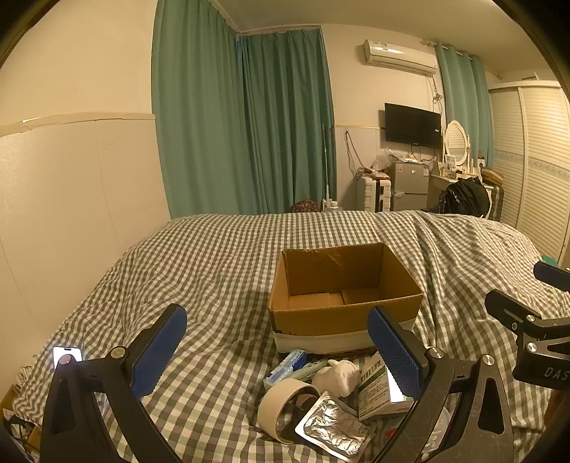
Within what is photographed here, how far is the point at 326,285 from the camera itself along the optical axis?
17.94 inches

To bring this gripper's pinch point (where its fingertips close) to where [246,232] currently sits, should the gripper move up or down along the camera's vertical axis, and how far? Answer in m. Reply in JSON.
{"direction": "up", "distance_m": 0.073}

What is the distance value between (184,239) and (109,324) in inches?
13.83

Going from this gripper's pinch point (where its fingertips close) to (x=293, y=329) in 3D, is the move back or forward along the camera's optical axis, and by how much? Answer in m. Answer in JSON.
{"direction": "forward", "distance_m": 0.148}

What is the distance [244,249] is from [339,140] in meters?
2.00

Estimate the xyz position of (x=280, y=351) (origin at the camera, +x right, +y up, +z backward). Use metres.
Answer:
(0.006, -0.162, -0.303)

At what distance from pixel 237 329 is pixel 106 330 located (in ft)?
1.08

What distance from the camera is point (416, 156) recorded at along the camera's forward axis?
6.430ft

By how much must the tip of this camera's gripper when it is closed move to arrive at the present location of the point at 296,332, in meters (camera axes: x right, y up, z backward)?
(0.027, -0.086, -0.149)

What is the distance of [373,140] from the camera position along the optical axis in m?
2.02

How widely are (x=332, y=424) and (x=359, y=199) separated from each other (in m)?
2.13

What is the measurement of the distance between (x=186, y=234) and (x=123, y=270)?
0.782 feet

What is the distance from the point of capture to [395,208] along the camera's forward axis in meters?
1.91

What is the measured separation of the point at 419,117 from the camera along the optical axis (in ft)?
5.67

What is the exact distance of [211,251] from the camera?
64.2 centimetres

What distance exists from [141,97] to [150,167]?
12.47 inches

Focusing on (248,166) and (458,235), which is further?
(248,166)

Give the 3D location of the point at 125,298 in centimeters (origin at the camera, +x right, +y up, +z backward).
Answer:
(-38.5, -13.9, -45.1)

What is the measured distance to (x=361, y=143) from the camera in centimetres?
207.0

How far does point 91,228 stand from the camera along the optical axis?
46.8cm

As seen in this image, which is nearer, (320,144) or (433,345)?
(433,345)

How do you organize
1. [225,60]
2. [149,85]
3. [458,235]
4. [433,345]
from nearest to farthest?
[433,345]
[458,235]
[149,85]
[225,60]

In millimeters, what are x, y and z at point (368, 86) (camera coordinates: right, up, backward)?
(1003, 1720, -1776)

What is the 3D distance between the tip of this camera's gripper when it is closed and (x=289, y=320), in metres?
0.16

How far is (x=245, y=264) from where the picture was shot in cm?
58.3

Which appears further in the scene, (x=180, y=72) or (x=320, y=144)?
(x=320, y=144)

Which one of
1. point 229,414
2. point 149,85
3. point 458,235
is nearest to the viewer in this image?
point 229,414
